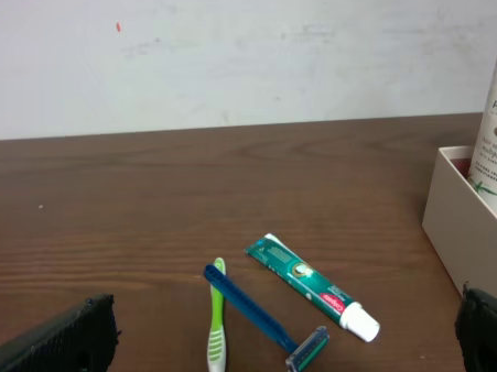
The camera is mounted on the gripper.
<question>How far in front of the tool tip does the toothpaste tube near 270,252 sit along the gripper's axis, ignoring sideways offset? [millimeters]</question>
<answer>Along where the gripper points, the separation between its tips and the toothpaste tube near 270,252 is 195 millimeters.</answer>
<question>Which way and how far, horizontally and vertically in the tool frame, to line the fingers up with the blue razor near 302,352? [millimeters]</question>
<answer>The alignment correction needed for the blue razor near 302,352 in the gripper's frame is 16 millimeters to the right and 140 millimeters down.</answer>
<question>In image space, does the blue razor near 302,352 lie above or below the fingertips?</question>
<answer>The blue razor near 302,352 appears below the fingertips in the photo.</answer>
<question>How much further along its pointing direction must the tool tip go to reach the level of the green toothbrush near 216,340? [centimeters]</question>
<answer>Along where the gripper points, the separation between its tips and the green toothbrush near 216,340 is 10.5 centimeters.</answer>
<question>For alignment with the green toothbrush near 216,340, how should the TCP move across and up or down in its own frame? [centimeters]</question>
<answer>To center the green toothbrush near 216,340 on the tool axis, the gripper moves 4.4 centimeters to the left and 13.7 centimeters down.</answer>
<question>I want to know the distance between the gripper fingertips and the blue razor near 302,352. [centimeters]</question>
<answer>The blue razor near 302,352 sits 17.2 centimeters from the gripper's fingertips.</answer>
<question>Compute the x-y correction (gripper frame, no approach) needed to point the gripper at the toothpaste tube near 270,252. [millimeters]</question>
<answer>The alignment correction needed for the toothpaste tube near 270,252 in the gripper frame is 8 millimeters to the left and 129 millimeters down.</answer>
